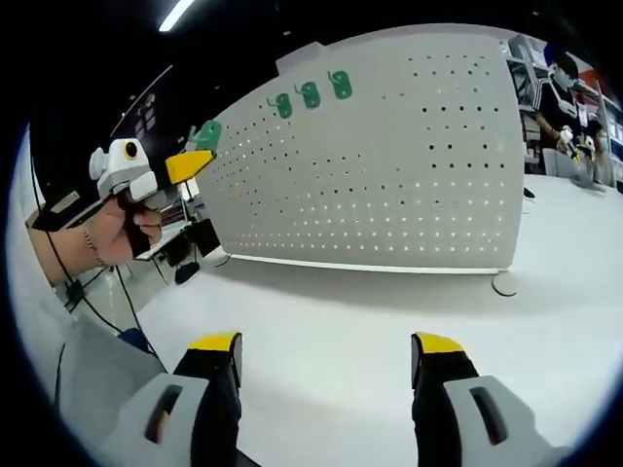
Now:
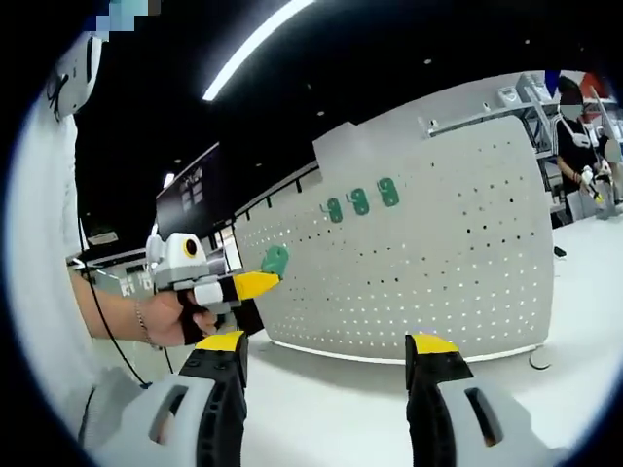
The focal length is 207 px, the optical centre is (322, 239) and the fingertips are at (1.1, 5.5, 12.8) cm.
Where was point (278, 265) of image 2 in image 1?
[211, 140]
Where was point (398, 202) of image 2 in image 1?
[351, 95]
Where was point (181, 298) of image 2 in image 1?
[121, 201]
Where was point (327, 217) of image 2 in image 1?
[275, 112]
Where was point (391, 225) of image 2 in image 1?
[343, 118]
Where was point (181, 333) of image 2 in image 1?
[128, 243]
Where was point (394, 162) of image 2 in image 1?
[350, 58]
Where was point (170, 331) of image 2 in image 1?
[117, 242]
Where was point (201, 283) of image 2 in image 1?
[137, 177]
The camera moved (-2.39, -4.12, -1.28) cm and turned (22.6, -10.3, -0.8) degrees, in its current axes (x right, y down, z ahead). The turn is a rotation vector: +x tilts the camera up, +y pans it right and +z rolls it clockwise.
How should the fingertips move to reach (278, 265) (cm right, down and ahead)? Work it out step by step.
Match in image 1: (211, 140)
Lens distortion: too large to triangulate
Depth by eye ≈ 21.9 cm
Right of the camera ≈ -4.8 cm
Down from the camera ≈ 2.8 cm
From the fingertips = (right, down, depth) - fingertips = (-4.8, 2.8, 21.9) - (1.1, 5.5, 12.8) = (-5.9, -2.7, 9.1) cm
Would the fingertips close on that exact spot? no
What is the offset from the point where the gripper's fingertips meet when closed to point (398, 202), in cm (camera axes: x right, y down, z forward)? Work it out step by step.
Match in image 1: (351, 95)
Lens distortion: too large to triangulate
Depth by eye ≈ 29.3 cm
Right of the camera ≈ 11.4 cm
Down from the camera ≈ -5.5 cm
From the fingertips = (right, down, depth) - fingertips = (11.4, -5.5, 29.3) - (1.1, 5.5, 12.8) = (10.3, -11.0, 16.5) cm
Would the fingertips close on that exact spot? no
